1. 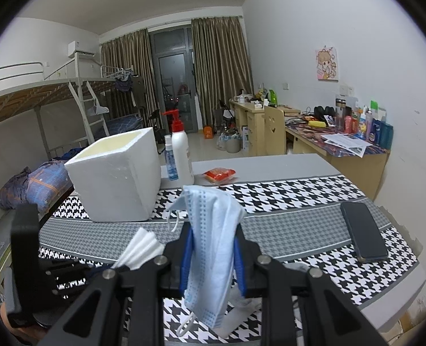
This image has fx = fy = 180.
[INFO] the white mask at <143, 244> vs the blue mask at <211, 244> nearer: The blue mask
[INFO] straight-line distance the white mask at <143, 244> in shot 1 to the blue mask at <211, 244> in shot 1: 5.9 in
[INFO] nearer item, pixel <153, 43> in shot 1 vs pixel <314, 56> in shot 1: Pixel <314, 56> in shot 1
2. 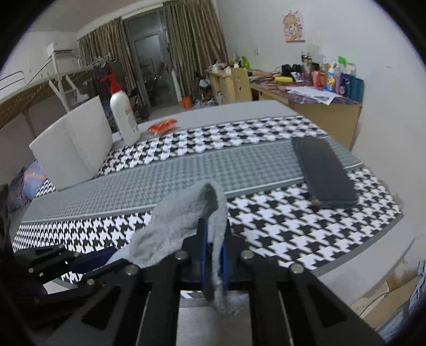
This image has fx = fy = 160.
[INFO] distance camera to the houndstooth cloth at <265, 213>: 7.1 in
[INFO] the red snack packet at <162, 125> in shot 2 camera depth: 15.0 in
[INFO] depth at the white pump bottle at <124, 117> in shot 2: 13.2 in
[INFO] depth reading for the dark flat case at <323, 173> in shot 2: 7.6 in
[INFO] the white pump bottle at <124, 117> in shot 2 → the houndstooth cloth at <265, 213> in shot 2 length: 14.7 in
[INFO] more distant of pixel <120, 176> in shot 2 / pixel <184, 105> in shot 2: Pixel <184, 105> in shot 2
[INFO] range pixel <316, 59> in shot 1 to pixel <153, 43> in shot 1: 139.2 in
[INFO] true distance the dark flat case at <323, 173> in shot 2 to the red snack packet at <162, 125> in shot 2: 14.3 in
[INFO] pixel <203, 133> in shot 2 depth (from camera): 14.2 in
